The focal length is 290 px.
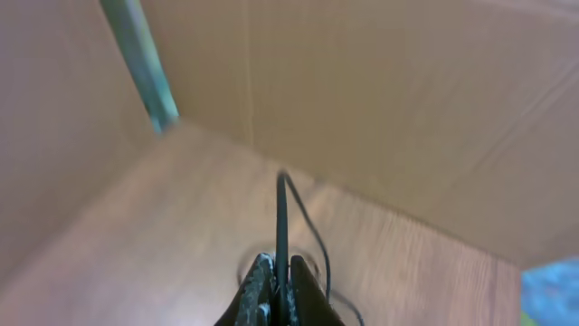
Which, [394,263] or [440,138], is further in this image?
[394,263]

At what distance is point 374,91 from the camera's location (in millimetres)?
415

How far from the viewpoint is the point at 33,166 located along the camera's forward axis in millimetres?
458

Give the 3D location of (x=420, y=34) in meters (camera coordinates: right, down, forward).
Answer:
(0.151, -0.144, 0.331)

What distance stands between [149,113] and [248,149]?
23.3 centimetres

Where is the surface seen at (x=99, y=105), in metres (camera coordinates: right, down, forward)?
(-0.338, -0.102, 0.527)

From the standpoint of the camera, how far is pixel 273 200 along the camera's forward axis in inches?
24.11

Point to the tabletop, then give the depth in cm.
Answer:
(176, 226), 57.1 cm

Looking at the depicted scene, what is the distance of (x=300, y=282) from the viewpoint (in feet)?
0.239

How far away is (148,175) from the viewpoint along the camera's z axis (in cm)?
64.1

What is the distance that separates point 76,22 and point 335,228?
553 millimetres

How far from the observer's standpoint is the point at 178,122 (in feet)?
2.413

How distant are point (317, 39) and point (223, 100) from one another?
10.59 inches

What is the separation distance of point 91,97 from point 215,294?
403mm

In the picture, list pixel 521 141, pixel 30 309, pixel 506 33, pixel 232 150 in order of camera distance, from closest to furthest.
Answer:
1. pixel 506 33
2. pixel 521 141
3. pixel 30 309
4. pixel 232 150

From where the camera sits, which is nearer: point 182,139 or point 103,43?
point 103,43

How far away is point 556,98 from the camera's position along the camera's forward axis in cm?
31.0

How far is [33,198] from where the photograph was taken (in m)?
0.475
